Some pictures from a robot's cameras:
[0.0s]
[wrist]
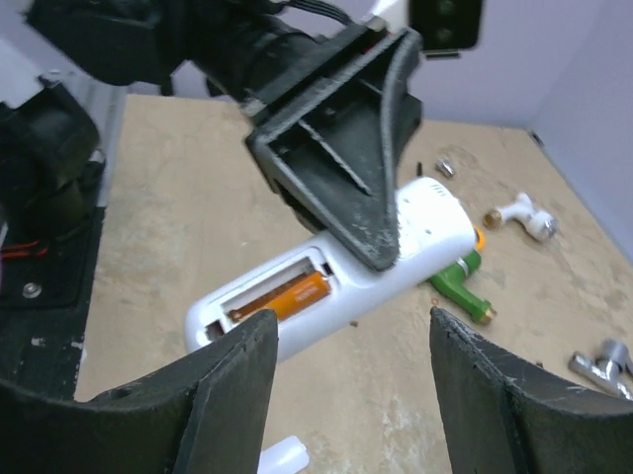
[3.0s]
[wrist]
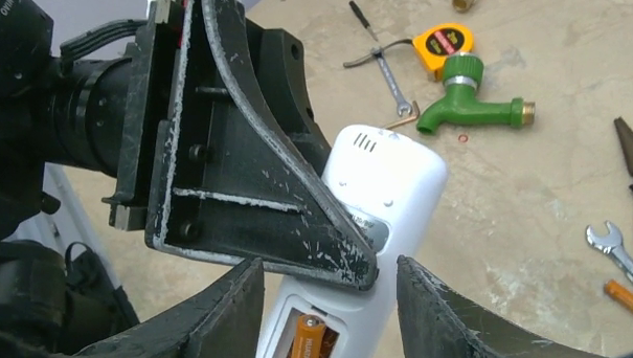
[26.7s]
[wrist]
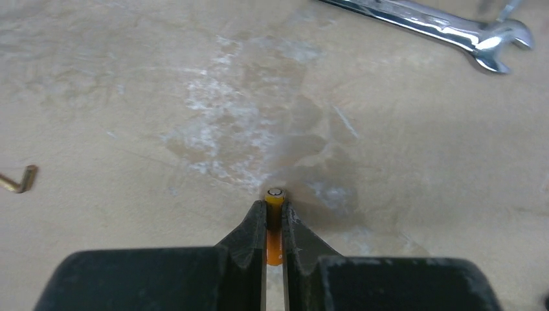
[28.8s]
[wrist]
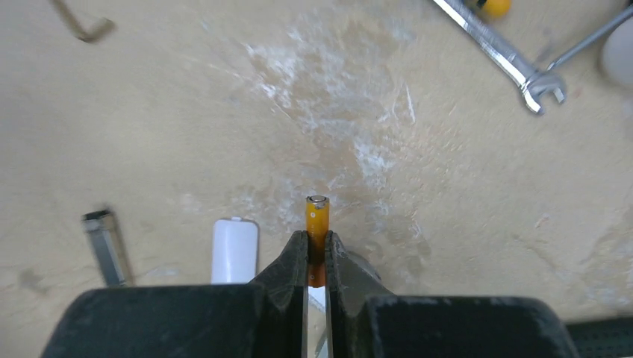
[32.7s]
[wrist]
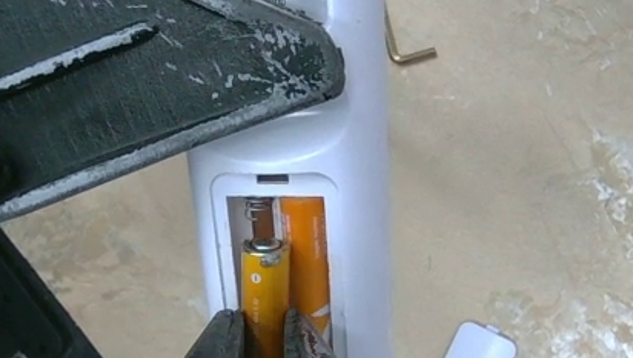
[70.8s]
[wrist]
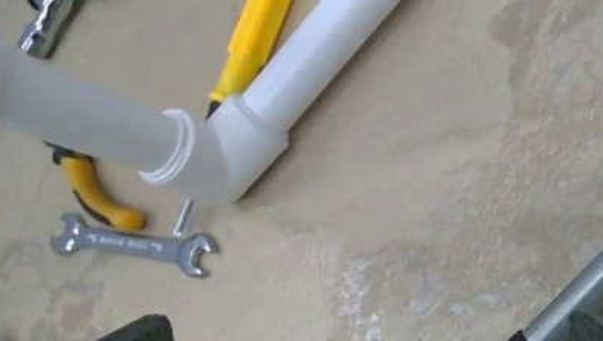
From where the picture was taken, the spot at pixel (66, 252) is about 39.3 cm away.
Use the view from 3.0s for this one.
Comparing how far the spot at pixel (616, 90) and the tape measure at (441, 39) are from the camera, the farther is the tape measure at (441, 39).
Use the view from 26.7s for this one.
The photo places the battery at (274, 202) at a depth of 14.0 cm.
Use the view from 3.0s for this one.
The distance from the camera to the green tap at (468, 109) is 42.1 cm.
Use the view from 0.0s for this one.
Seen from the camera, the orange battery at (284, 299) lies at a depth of 19.0 cm.
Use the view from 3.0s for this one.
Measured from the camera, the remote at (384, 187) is 16.0 cm away.
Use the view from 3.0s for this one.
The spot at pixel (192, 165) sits 17.5 cm from the camera.
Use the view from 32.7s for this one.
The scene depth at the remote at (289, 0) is 12.5 cm.
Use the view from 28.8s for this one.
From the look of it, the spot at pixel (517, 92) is 17.4 cm from the camera.
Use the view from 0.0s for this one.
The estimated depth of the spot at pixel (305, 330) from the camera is 19.0 cm.
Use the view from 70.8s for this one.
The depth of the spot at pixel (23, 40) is 47.3 cm.
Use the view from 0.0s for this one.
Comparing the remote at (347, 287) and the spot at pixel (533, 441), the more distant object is the remote at (347, 287).
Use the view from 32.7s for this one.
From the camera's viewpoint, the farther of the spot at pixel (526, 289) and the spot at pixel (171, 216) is the spot at pixel (171, 216).
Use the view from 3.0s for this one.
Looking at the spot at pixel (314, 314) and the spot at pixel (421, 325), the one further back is the spot at pixel (314, 314).
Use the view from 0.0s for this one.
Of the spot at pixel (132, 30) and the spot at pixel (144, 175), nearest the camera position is the spot at pixel (132, 30).
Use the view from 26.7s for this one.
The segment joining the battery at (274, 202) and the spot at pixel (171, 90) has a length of 7.6 cm.
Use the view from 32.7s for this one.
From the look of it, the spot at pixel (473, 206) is 31.9 cm from the camera.
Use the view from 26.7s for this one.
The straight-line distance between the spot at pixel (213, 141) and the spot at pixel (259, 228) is 6.1 cm.
